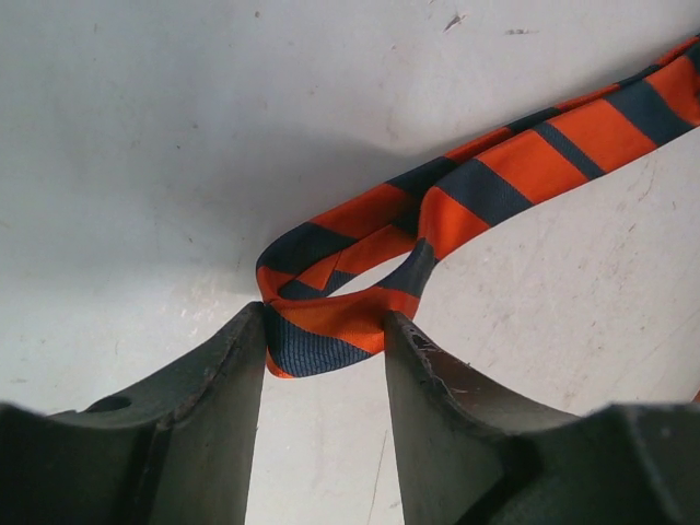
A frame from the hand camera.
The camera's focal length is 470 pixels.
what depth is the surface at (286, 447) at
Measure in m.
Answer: 0.211 m
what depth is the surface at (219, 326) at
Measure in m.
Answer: 0.171 m
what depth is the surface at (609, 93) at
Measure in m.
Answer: 0.214 m
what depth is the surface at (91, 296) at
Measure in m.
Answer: 0.145 m
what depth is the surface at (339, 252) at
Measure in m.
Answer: 0.177 m
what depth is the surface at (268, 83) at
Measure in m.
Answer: 0.147 m
